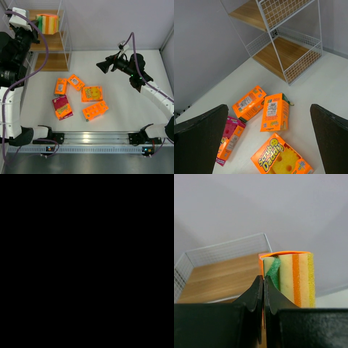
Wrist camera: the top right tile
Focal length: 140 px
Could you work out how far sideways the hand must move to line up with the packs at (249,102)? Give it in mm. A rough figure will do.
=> 76 mm to the left
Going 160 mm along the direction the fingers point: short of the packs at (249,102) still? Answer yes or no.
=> yes
